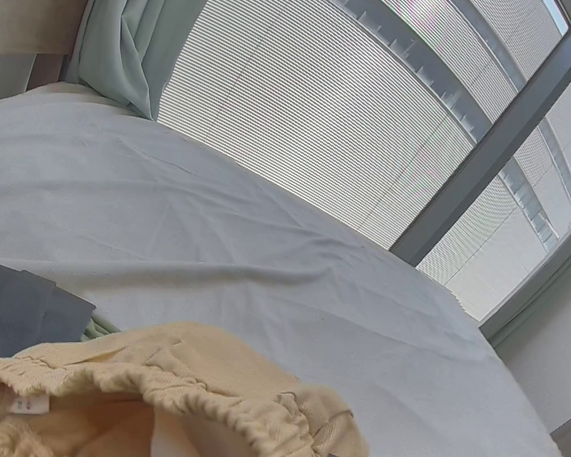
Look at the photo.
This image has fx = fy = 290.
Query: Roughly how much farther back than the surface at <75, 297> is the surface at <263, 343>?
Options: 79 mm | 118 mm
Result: 118 mm
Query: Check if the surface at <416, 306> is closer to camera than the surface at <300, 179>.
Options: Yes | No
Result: Yes
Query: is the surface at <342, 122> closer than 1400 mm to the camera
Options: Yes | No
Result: Yes
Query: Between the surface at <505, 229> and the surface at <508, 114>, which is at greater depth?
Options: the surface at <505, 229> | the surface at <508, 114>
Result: the surface at <505, 229>
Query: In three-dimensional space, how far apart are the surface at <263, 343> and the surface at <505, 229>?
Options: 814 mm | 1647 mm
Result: 1647 mm
